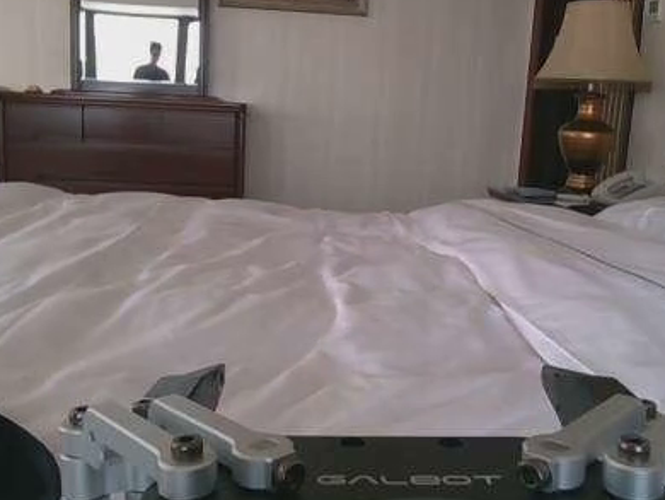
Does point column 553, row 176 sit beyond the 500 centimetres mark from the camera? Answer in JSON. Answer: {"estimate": false}
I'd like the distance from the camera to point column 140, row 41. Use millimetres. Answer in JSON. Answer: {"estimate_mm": 3371}
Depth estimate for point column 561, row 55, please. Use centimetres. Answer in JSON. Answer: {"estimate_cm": 234.7}
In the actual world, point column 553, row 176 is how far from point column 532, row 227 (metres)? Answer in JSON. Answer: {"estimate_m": 2.478}
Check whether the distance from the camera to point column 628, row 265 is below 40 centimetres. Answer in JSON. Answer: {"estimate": false}
